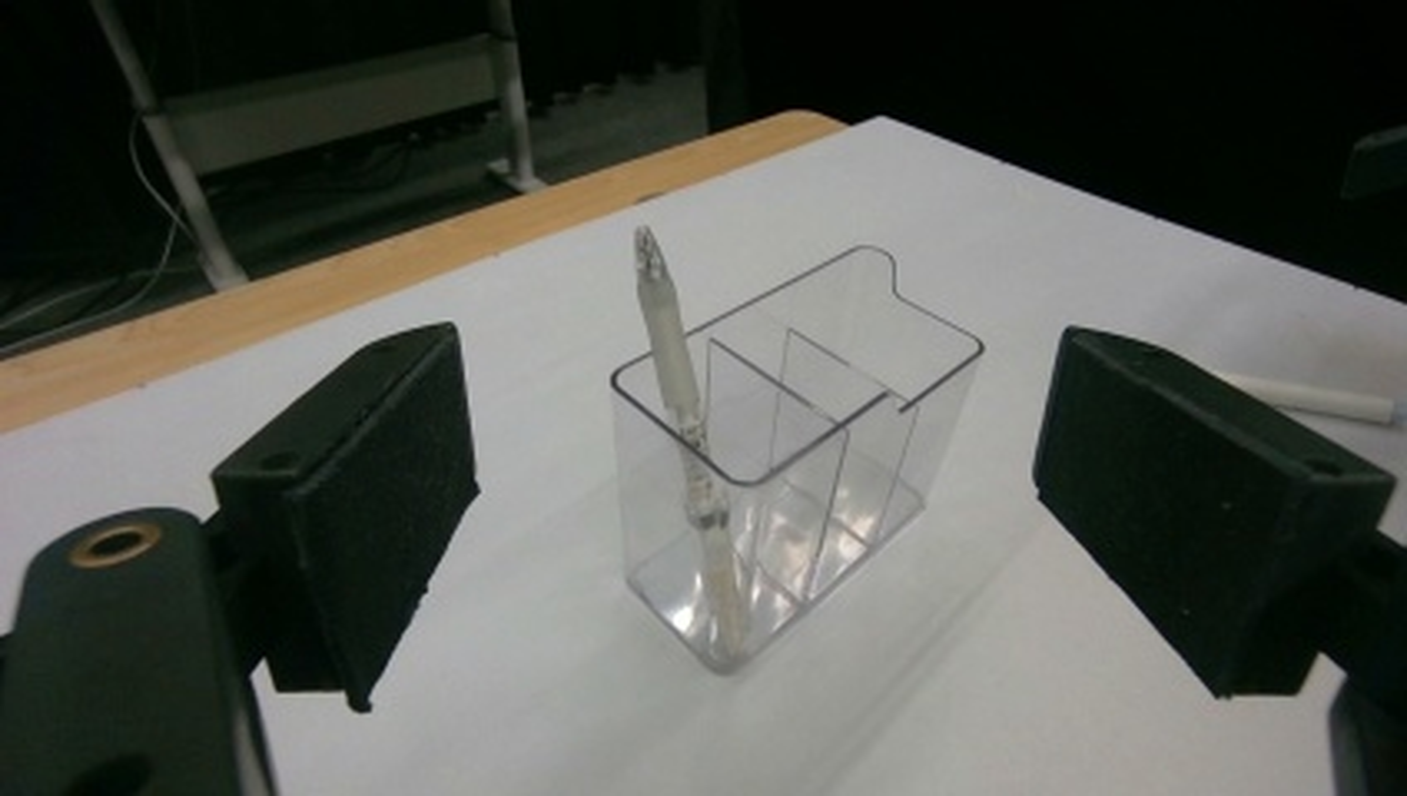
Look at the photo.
To fit around the holder at (834, 369), the fingers should spread 6 inches.
Measured from the camera, the pen at (705, 499) is 8 inches away.
The Euclidean distance from the pen at (705, 499) to the holder at (834, 369) measures 3 inches.
